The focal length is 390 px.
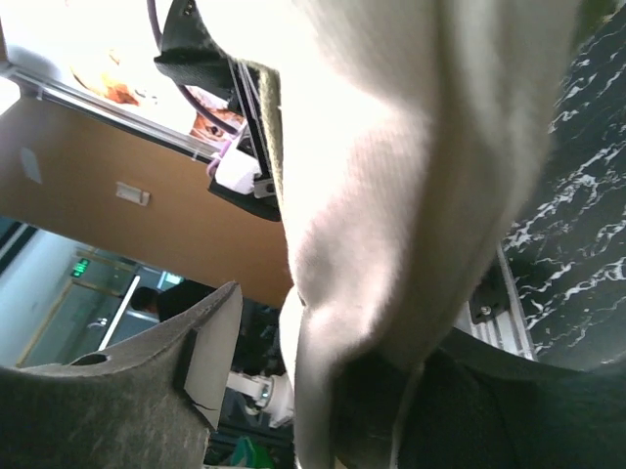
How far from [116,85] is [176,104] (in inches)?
5.11

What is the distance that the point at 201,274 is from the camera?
54.85 inches

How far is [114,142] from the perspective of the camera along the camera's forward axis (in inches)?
39.65

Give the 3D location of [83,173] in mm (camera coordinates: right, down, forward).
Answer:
(-669, -190, 1106)

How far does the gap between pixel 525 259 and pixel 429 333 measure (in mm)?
562

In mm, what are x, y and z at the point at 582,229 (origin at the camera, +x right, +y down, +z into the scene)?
(345, -12, 487)

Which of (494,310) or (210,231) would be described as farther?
(210,231)

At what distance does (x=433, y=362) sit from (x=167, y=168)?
1.103 m

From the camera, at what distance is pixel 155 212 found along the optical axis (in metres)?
1.204

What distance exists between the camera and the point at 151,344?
0.084m

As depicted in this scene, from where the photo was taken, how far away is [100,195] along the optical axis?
1.168 m

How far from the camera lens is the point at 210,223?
1.223 meters

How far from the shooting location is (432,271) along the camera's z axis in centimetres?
6.6

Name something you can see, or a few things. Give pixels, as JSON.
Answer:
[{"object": "glove", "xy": [411, 148]}]

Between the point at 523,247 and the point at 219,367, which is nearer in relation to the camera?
the point at 219,367

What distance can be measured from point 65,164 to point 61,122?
0.156m

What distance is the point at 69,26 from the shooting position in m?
0.717

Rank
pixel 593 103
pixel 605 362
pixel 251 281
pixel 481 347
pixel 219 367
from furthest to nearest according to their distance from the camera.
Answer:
1. pixel 251 281
2. pixel 593 103
3. pixel 605 362
4. pixel 219 367
5. pixel 481 347
